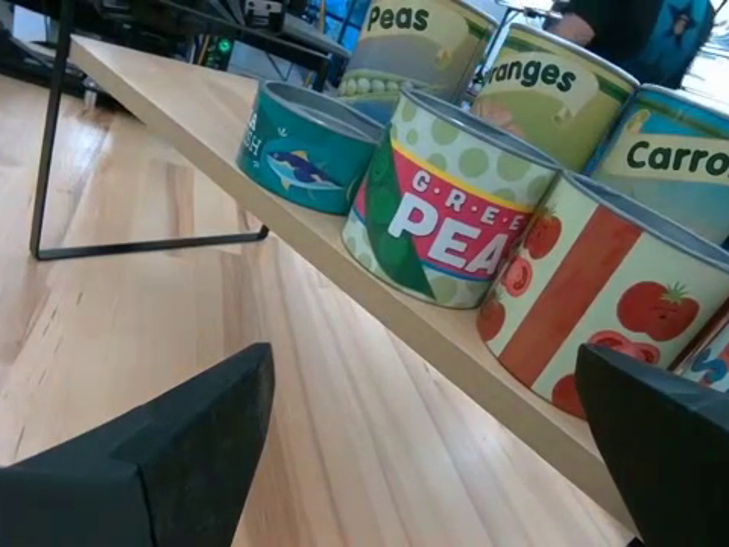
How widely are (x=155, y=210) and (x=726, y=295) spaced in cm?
42.9

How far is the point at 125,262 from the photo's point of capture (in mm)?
368

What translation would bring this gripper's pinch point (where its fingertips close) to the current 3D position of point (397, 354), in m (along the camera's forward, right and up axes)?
(0.297, 0.012, -0.048)

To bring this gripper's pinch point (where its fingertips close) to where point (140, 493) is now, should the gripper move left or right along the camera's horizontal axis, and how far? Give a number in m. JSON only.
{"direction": "left", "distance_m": 0.042}

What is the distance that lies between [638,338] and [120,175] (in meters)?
0.47

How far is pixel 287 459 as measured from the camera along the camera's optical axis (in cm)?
27.4

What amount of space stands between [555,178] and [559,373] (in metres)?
0.06

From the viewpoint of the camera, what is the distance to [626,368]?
88 millimetres

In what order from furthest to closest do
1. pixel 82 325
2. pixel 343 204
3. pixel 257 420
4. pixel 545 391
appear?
pixel 82 325 → pixel 343 204 → pixel 545 391 → pixel 257 420

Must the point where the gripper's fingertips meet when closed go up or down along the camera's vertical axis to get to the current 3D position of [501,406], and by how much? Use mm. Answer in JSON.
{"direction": "down", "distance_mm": 21}

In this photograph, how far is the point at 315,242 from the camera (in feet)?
0.60

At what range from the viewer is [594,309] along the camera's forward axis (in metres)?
0.13

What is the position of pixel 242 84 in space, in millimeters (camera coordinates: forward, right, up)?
(334, -82, 127)

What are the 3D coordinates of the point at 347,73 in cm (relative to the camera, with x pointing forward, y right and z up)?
(26.5, -0.9, 10.7)

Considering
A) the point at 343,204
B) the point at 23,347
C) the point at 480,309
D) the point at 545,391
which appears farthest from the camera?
the point at 23,347

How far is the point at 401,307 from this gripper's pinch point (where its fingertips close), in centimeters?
5.8

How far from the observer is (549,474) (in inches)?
13.77

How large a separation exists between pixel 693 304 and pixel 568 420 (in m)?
0.05

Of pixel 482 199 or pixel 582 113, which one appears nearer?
pixel 482 199

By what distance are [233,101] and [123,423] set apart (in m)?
0.26

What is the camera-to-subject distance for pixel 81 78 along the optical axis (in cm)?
59.5

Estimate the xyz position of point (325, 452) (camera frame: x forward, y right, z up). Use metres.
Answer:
(0.290, -0.022, -0.105)

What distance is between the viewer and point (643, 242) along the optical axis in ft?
0.41

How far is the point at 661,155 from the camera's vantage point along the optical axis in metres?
0.19

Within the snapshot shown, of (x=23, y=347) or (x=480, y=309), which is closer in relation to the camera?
(x=480, y=309)

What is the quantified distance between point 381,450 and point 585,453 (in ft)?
0.63

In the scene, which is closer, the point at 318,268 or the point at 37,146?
the point at 318,268
